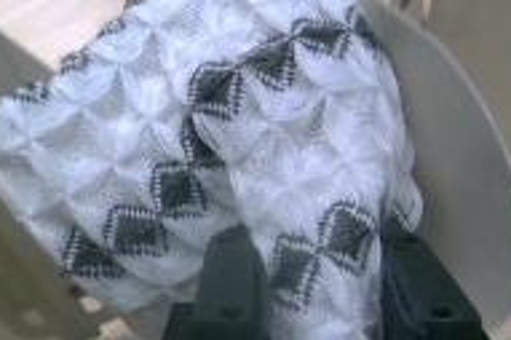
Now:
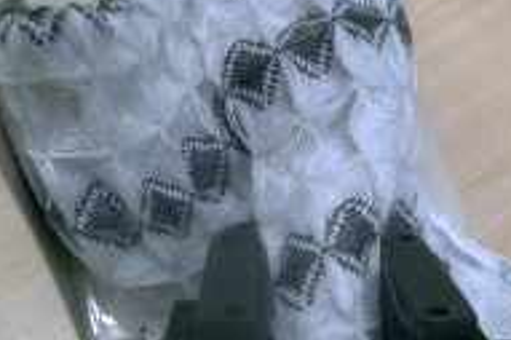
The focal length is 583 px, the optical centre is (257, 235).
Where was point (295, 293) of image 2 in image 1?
moved
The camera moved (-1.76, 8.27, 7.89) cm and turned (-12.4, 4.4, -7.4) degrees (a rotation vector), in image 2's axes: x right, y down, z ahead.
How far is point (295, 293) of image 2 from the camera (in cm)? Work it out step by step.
Same point in image 1: it moved, so can't triangulate
Depth ≈ 8.3 cm
